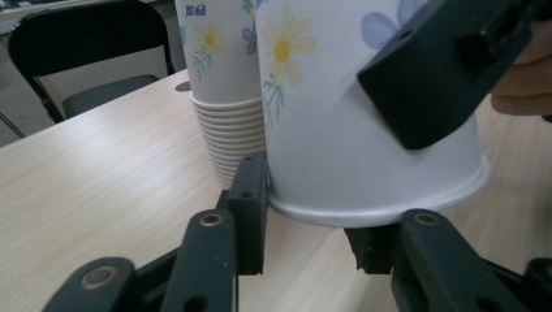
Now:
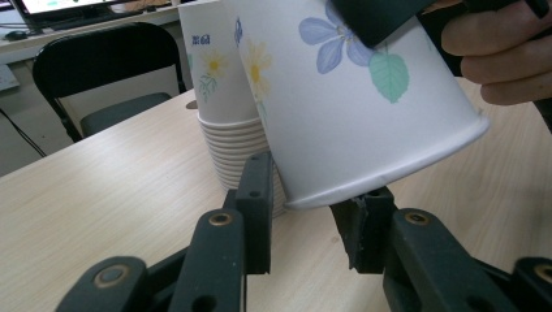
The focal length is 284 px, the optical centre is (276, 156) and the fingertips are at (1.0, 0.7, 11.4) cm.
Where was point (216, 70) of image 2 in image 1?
[212, 45]
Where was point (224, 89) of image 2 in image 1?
[221, 66]
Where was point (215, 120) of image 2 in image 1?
[209, 100]
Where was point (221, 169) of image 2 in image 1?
[215, 153]
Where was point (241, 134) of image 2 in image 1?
[237, 116]
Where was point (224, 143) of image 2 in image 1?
[218, 125]
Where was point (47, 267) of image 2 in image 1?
[27, 254]
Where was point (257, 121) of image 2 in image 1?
[256, 102]
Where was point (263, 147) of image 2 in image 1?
[261, 131]
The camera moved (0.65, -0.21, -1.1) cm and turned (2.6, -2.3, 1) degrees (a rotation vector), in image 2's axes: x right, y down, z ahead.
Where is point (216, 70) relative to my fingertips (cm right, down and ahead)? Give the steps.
Match in image 1: (212, 45)
Lens distortion: small
With the camera's turn undone = (212, 45) rotated by (-2.6, 2.3, -1) degrees = (223, 61)
Parallax in y = 61 - 70 = -9 px, too small to triangulate
Depth by eye ~ 18.8 cm
Right of the camera = (x - centre x) * depth / focal length = (216 - 276) * 18.8 / 284 = -4.0 cm
Down from the camera = (y - centre y) * depth / focal length = (70 - 156) * 18.8 / 284 = -5.7 cm
From the fingertips = (right, down, depth) - fingertips = (-4.0, -5.7, 18.8) - (1.0, 0.7, 11.4) = (-5.0, -6.4, 7.4) cm
Between the fingers? no
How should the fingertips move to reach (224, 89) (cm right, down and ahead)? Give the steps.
Match in image 1: (221, 66)
Lens distortion: small
With the camera's turn undone = (221, 66) rotated by (-2.6, 2.3, -1) degrees = (232, 81)
Parallax in x = 232 - 224 = 8 px, too small to triangulate
Depth by eye ~ 19.4 cm
Right of the camera = (x - centre x) * depth / focal length = (224 - 276) * 19.4 / 284 = -3.6 cm
Down from the camera = (y - centre y) * depth / focal length = (89 - 156) * 19.4 / 284 = -4.6 cm
From the fingertips = (right, down, depth) - fingertips = (-3.6, -4.6, 19.4) - (1.0, 0.7, 11.4) = (-4.6, -5.3, 8.0) cm
Between the fingers? no
